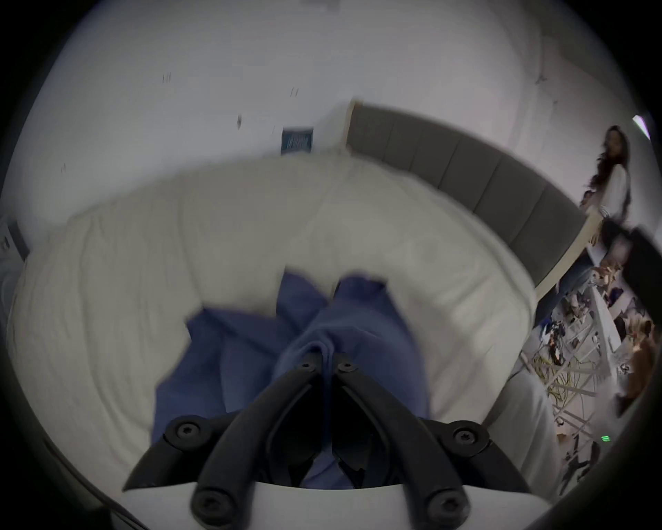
[INFO] depth of the spot at (238, 165): 62cm
[INFO] depth of the spot at (343, 151): 87cm
[INFO] depth of the spot at (415, 321): 28cm
[INFO] depth of the spot at (222, 194): 45cm
[INFO] depth of the spot at (229, 291): 26cm
[INFO] depth of the spot at (189, 267): 27cm
